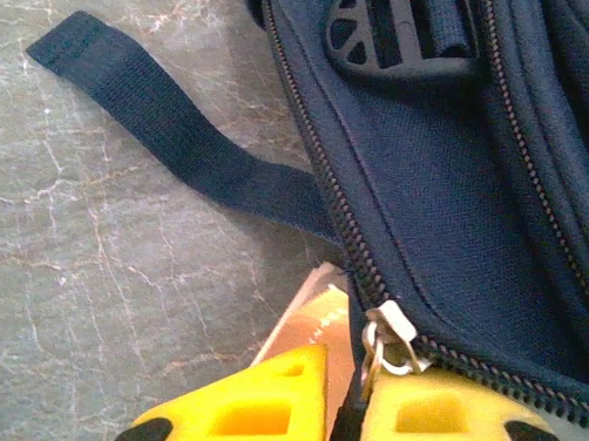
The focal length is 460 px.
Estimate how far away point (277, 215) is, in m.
0.17
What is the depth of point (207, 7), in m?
0.19
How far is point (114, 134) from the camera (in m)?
0.17
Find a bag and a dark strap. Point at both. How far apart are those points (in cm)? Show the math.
Bag: pixel (548, 106), depth ≈ 9.6 cm
Dark strap: pixel (83, 52), depth ≈ 17.3 cm
Offset across the image ≈ 14.5 cm
Depth offset = 17.3 - 9.6 = 7.7 cm
Distance = √(offset across the image² + depth offset²) = √(14.5² + 7.7²) = 16.4 cm
